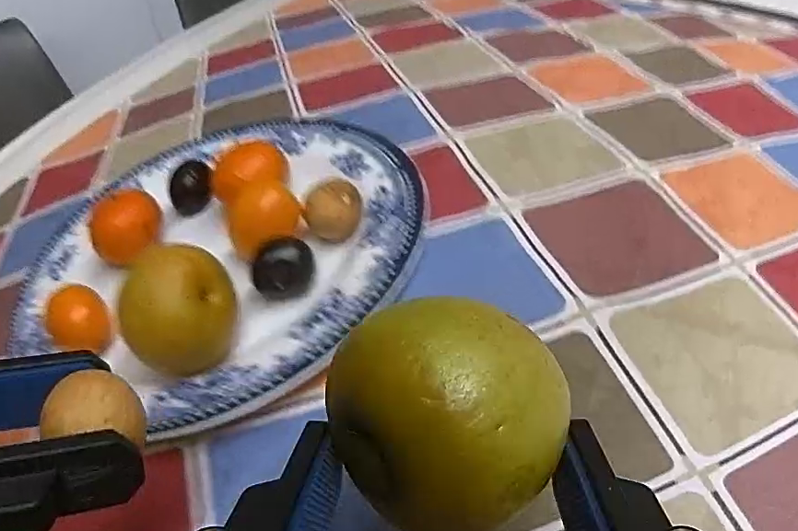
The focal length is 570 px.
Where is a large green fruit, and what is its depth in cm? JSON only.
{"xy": [451, 416], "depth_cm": 8.9}
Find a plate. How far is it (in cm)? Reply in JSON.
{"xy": [387, 163], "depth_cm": 27.8}
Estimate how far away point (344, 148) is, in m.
0.299
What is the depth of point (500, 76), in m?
0.374
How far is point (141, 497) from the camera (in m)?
0.168
